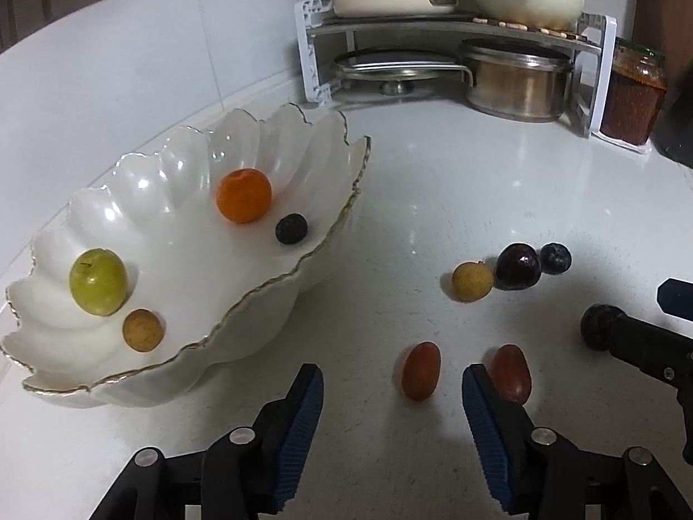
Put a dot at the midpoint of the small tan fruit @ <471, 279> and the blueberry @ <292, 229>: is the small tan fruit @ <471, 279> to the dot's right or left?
right
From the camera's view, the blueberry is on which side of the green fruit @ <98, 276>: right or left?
right
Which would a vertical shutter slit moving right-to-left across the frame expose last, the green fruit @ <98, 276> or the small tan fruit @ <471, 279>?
the green fruit
